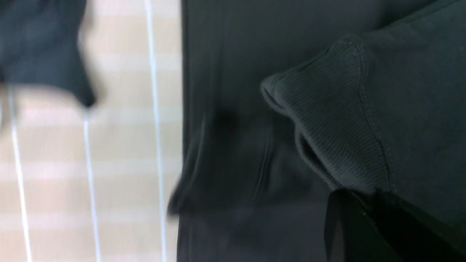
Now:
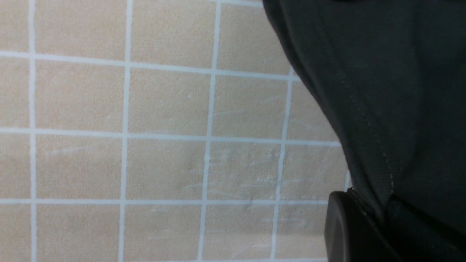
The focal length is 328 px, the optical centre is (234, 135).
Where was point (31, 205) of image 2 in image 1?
out of view
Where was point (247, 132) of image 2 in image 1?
out of view
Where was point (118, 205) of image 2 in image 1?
out of view
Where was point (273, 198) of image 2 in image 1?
out of view
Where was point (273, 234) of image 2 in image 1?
out of view
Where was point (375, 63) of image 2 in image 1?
out of view
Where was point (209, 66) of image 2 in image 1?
out of view
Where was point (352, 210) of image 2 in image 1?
on the gripper
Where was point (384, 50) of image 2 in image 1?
out of view
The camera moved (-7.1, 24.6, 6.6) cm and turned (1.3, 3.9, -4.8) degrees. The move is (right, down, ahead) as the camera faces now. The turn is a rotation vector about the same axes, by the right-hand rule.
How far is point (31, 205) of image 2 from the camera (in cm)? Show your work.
Match in image 1: out of view, so can't triangulate
Estimated depth ≈ 18.5 cm
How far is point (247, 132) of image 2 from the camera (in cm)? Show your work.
Match in image 1: out of view, so can't triangulate
Estimated depth ≈ 20.3 cm
